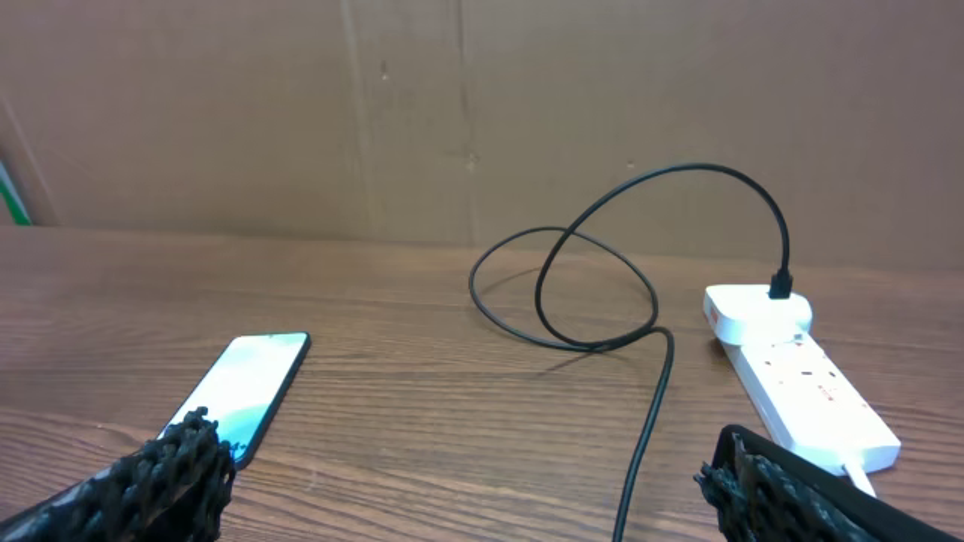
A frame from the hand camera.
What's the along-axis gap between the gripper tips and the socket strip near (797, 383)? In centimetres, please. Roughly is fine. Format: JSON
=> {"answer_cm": 20}
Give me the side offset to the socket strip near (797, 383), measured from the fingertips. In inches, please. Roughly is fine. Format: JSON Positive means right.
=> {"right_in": 9}
